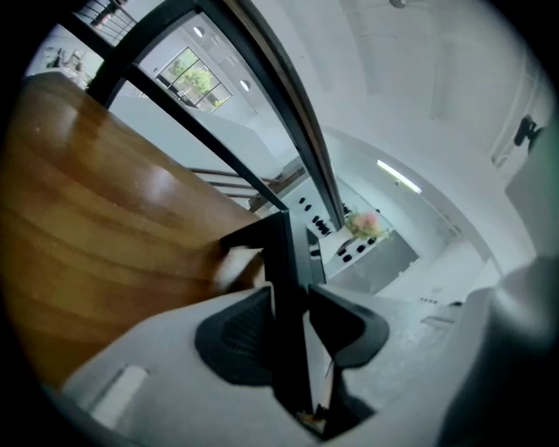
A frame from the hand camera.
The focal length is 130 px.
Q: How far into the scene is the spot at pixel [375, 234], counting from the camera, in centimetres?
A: 41.6 centimetres
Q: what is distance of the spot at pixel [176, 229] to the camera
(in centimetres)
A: 11.7 centimetres
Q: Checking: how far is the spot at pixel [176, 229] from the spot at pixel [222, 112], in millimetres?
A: 6488 millimetres
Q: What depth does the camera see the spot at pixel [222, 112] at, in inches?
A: 163.8 inches
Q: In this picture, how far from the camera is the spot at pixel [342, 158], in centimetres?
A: 374.8 centimetres
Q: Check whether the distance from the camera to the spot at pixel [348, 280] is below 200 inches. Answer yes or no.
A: yes
